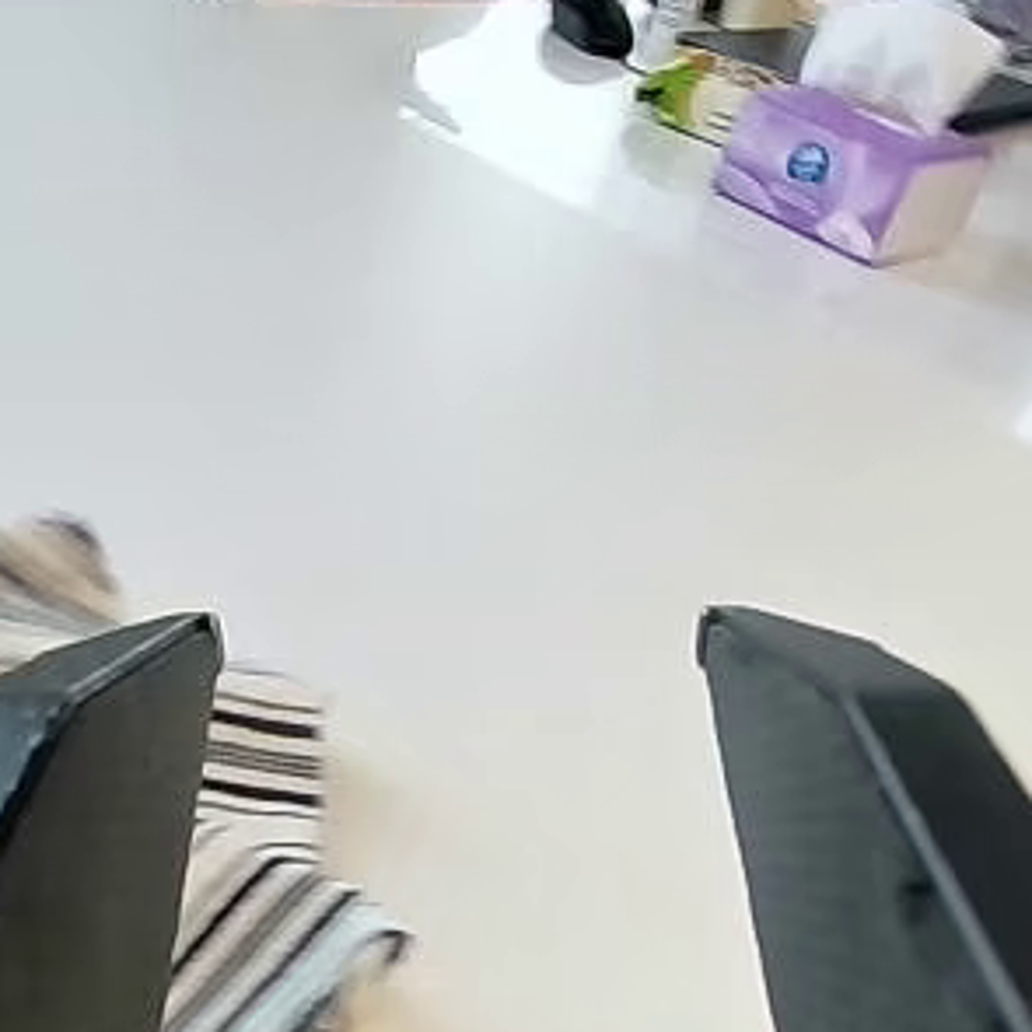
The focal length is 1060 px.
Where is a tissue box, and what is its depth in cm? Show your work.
Position in the image: (879, 194)
Edge pixels: (732, 139), (968, 216)
Size in pixels = sqrt((968 - 732)^2 + (216 - 139)^2) = 248 px
Real size ≈ 15.6 cm
Distance from the camera = focal length * real size / size in pixels = 1060 * 15.6 / 248 = 66.7 cm
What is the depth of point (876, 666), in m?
0.079
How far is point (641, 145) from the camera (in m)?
0.731
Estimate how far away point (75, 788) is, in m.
0.072
